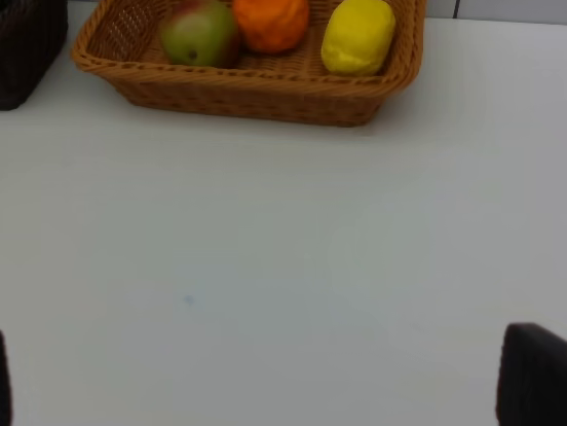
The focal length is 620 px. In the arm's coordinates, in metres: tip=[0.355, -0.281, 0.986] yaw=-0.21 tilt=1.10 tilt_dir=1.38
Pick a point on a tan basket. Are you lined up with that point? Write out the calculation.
Tan basket: at (285, 87)
Where the gripper would land if lowered straight down: below the picture
Error right in the picture ≈ 0.026 m
Error up in the picture ≈ 0.330 m
Picture right, in the arm's axes = (cos(yaw), sin(yaw)) = (cos(-0.21), sin(-0.21)) = (0.978, -0.208)
Picture up, in the arm's axes = (-sin(yaw), cos(yaw)) = (0.208, 0.978)
Move = error right × picture right + error up × picture up = 0.026 × (0.978, -0.208) + 0.330 × (0.208, 0.978) = (0.094, 0.317) m
New position = tip + move = (0.355, -0.281) + (0.094, 0.317) = (0.449, 0.036) m
Distance to move = √(0.094² + 0.317²) = 0.331 m
Lined up (within 0.02 m)? 0.331 ≥ 0.02, so no
